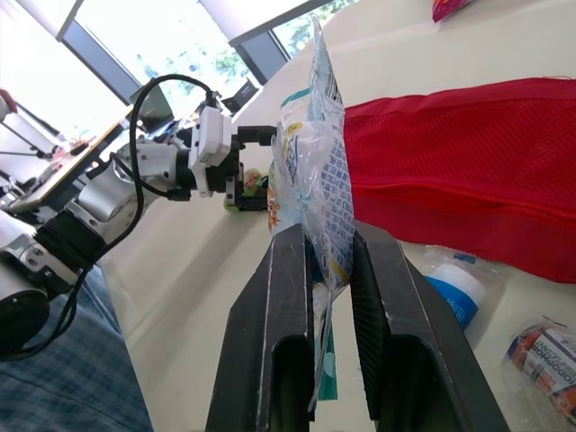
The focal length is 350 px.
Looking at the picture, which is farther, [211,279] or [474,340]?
[211,279]

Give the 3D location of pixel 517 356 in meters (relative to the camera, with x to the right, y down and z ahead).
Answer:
(0.111, 0.068, 0.169)

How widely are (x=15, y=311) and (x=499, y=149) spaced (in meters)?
0.424

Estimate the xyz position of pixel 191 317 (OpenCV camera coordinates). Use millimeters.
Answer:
(-105, 108, 377)

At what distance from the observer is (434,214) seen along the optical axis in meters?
0.261

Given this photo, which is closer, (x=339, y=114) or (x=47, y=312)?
(x=339, y=114)

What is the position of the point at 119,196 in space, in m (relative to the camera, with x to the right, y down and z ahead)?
(-0.184, -0.021, 0.380)

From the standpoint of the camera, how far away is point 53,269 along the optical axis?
346 millimetres

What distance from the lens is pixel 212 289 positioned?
38.5 cm

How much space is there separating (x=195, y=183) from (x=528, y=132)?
31.8cm

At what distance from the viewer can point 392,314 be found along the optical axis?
6.1cm

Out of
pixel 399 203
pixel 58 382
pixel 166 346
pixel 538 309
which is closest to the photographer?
pixel 538 309

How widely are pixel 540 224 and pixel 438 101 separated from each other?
17.5 centimetres

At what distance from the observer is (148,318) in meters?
0.425

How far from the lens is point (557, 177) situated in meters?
0.218

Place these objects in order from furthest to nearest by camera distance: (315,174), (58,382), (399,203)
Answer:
1. (58,382)
2. (399,203)
3. (315,174)

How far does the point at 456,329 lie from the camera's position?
0.061 metres

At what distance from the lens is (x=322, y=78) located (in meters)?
0.097

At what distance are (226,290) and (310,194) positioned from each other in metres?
0.311

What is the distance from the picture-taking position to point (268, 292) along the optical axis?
0.219 ft

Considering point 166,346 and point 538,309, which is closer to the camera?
point 538,309

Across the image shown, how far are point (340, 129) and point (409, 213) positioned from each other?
20.4 centimetres

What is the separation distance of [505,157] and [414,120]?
112 millimetres
